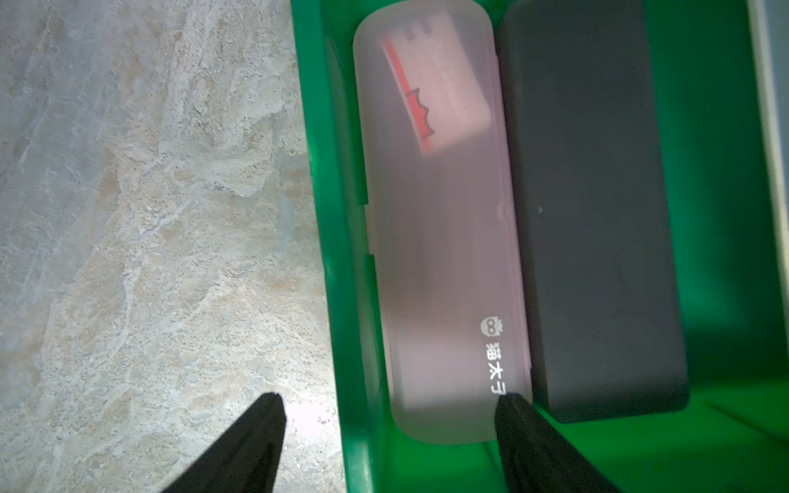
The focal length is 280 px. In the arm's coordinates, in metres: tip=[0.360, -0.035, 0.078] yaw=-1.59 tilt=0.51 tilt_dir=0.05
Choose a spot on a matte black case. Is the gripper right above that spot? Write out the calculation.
Matte black case: pixel (609, 363)
Spot straight below the gripper: (393, 359)
Offset right in the image ≈ 0.103 m
Offset up in the image ≈ 0.000 m
Image right, in the arm's axes = (cos(yaw), sin(yaw)) = (cos(-1.59), sin(-1.59)) = (-0.019, -1.000)
Image up, in the arm's axes = (-sin(yaw), cos(yaw)) = (1.000, -0.019)
Move = offset right · image right + offset up · image up = 0.103 · (-0.019, -1.000) + 0.000 · (1.000, -0.019) = (-0.002, -0.103) m
New position = tip + move = (0.360, -0.035) + (-0.002, -0.103) = (0.358, -0.138) m
Distance to move = √((-0.002)² + (-0.103)²) = 0.103 m
Lined up (within 0.02 m)? 0.103 ≥ 0.02, so no
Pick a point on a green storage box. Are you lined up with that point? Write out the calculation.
Green storage box: pixel (697, 58)
Spot straight below the gripper: (393, 359)
Offset right in the image ≈ 0.170 m
Offset up in the image ≈ 0.152 m
Image right, in the arm's axes = (cos(yaw), sin(yaw)) = (cos(-1.59), sin(-1.59)) = (-0.019, -1.000)
Image up, in the arm's axes = (-sin(yaw), cos(yaw)) = (1.000, -0.019)
Move = offset right · image right + offset up · image up = 0.170 · (-0.019, -1.000) + 0.152 · (1.000, -0.019) = (0.149, -0.173) m
New position = tip + move = (0.360, -0.035) + (0.149, -0.173) = (0.509, -0.208) m
Distance to move = √(0.149² + (-0.173)²) = 0.228 m
Lined up (within 0.02 m)? 0.228 ≥ 0.02, so no
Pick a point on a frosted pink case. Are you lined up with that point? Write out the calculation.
Frosted pink case: pixel (442, 240)
Spot straight below the gripper: (393, 359)
Offset right in the image ≈ 0.025 m
Offset up in the image ≈ 0.055 m
Image right, in the arm's axes = (cos(yaw), sin(yaw)) = (cos(-1.59), sin(-1.59)) = (-0.019, -1.000)
Image up, in the arm's axes = (-sin(yaw), cos(yaw)) = (1.000, -0.019)
Move = offset right · image right + offset up · image up = 0.025 · (-0.019, -1.000) + 0.055 · (1.000, -0.019) = (0.055, -0.026) m
New position = tip + move = (0.360, -0.035) + (0.055, -0.026) = (0.415, -0.061) m
Distance to move = √(0.055² + (-0.026)²) = 0.061 m
Lined up (within 0.02 m)? 0.061 ≥ 0.02, so no
